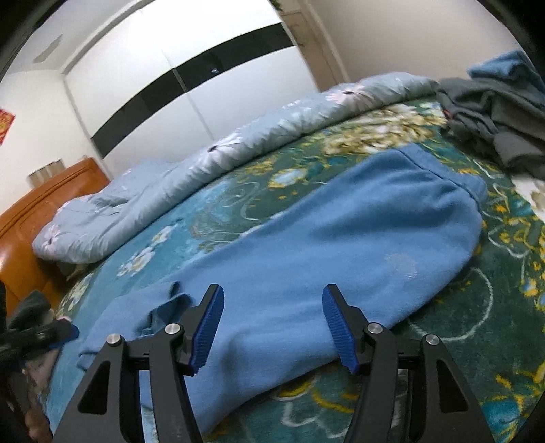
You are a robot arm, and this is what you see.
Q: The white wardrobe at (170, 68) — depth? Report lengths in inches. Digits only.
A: 47.4
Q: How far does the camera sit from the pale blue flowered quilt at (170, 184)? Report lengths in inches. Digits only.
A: 23.2
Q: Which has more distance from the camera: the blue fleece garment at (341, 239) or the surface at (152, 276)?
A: surface at (152, 276)
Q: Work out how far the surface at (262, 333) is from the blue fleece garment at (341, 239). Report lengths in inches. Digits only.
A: 3.7
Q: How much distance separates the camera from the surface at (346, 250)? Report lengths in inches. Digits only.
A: 6.0
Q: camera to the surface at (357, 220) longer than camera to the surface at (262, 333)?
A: Yes.
